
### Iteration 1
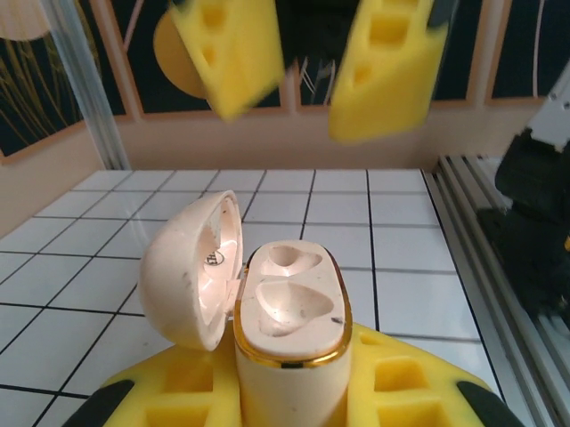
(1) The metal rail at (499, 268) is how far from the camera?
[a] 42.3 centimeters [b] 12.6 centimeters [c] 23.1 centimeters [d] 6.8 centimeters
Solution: [a] 42.3 centimeters

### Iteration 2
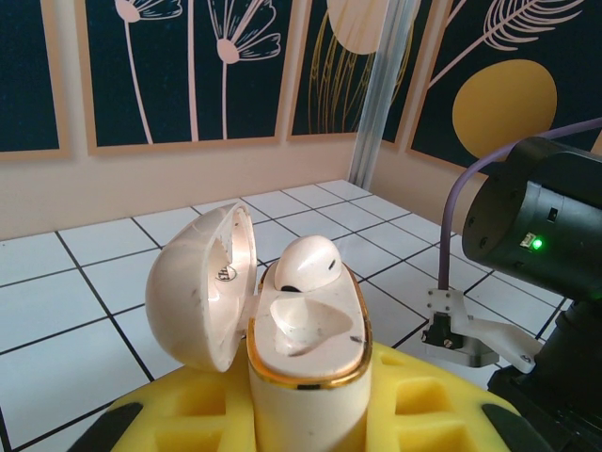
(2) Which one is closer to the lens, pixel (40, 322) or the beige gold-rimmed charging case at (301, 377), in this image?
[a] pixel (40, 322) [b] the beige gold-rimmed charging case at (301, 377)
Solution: [b] the beige gold-rimmed charging case at (301, 377)
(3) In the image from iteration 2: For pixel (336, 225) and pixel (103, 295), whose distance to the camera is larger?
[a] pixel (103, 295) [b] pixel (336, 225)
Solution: [b] pixel (336, 225)
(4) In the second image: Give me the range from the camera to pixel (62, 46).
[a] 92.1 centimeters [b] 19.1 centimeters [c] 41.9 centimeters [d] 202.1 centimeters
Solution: [c] 41.9 centimeters

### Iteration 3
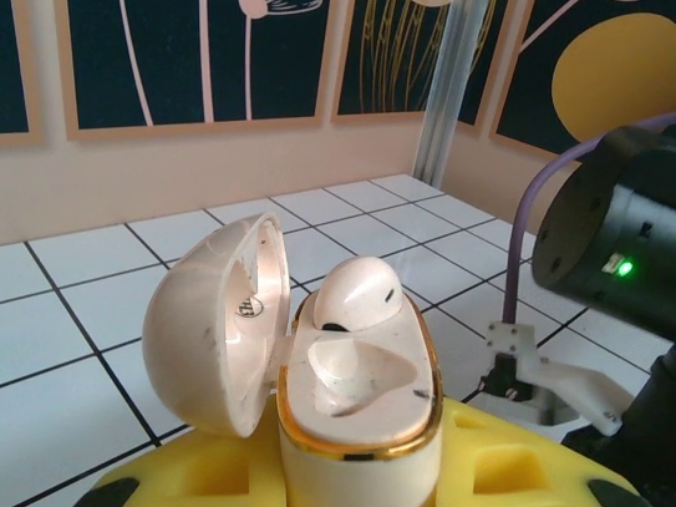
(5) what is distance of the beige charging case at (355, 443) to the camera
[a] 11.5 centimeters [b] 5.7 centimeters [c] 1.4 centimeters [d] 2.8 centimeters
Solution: [b] 5.7 centimeters

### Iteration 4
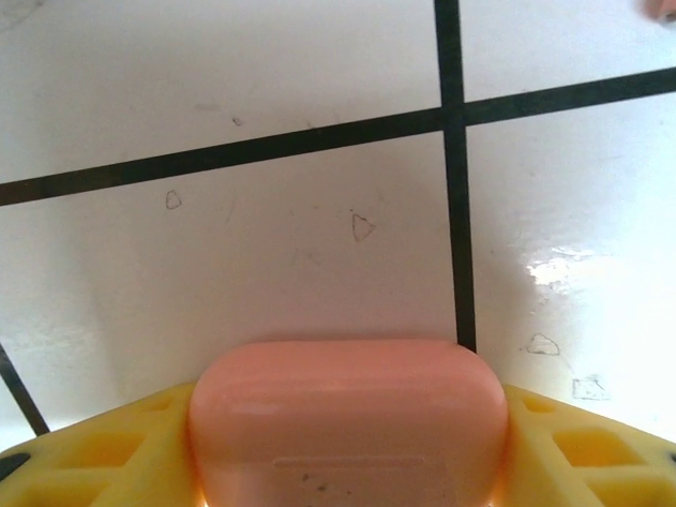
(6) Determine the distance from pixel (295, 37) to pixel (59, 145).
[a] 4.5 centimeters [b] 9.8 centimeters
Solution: [a] 4.5 centimeters

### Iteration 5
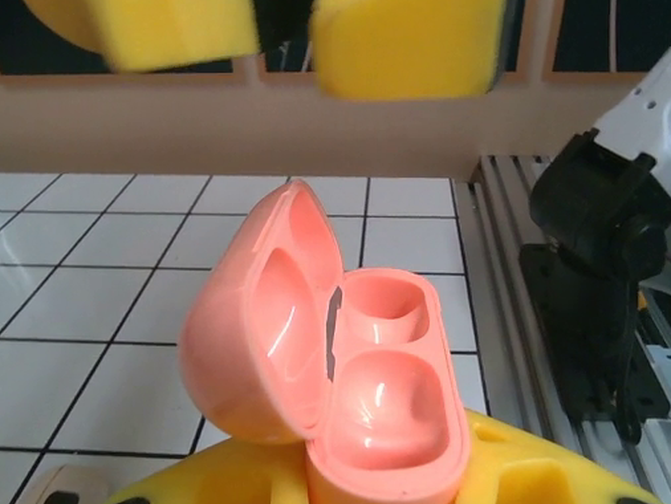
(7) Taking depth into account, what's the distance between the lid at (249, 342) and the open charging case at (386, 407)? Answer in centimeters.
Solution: 2.7 centimeters
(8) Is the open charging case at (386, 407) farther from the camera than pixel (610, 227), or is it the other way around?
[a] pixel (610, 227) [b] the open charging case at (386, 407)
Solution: [a] pixel (610, 227)

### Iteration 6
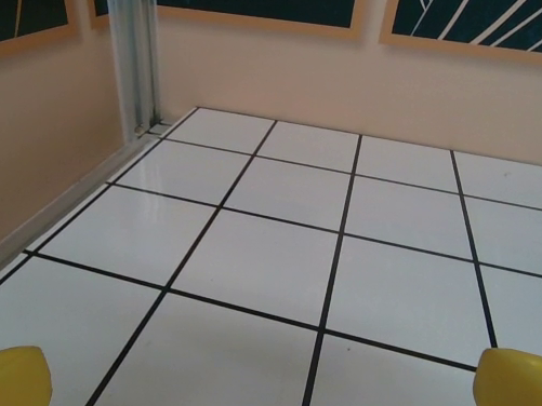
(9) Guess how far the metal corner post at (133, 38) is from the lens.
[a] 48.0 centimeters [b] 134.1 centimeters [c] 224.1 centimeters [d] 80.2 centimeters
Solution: [a] 48.0 centimeters
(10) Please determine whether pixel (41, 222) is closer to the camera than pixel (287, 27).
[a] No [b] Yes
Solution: [b] Yes
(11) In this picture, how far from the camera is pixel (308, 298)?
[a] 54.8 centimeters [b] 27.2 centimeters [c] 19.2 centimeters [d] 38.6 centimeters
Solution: [b] 27.2 centimeters
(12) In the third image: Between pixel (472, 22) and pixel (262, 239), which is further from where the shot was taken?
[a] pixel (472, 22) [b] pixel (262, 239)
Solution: [a] pixel (472, 22)
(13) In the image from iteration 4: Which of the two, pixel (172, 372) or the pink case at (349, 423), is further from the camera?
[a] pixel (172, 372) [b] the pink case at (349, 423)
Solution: [a] pixel (172, 372)
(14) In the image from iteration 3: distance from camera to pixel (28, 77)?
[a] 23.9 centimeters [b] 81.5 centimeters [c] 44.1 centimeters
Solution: [c] 44.1 centimeters
